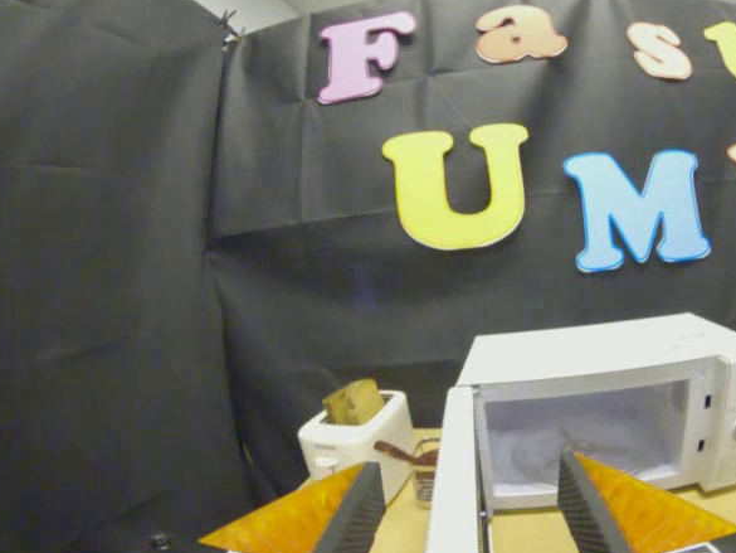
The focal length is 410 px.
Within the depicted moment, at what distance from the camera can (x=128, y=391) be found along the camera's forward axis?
74.5 centimetres

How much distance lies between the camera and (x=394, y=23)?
3.327 feet

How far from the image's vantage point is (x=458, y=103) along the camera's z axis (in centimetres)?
93.2

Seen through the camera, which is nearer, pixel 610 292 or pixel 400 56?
pixel 610 292

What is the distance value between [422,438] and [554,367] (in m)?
0.46

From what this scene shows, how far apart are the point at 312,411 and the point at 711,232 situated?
1.13 metres

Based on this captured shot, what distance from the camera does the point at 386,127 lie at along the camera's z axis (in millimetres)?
971

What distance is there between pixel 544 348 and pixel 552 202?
0.45 m

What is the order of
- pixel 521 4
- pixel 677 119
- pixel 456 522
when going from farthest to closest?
1. pixel 521 4
2. pixel 677 119
3. pixel 456 522

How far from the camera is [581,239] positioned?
0.82m

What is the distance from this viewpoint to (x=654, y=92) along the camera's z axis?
2.524ft

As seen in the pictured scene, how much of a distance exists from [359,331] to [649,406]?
642mm

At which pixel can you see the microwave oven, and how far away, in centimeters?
[627,398], 58.8 centimeters

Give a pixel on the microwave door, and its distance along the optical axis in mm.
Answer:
(454, 530), 200 mm

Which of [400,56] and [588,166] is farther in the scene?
[400,56]

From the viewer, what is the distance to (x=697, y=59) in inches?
28.26

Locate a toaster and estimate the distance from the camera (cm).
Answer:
[356,436], 56.1 cm

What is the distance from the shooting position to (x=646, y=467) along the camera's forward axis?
0.44m

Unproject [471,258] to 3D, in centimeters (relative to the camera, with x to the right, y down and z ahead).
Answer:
(23.2, -4.6, 88.6)

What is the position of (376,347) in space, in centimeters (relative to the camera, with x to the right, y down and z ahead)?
(1.7, 18.4, 91.7)
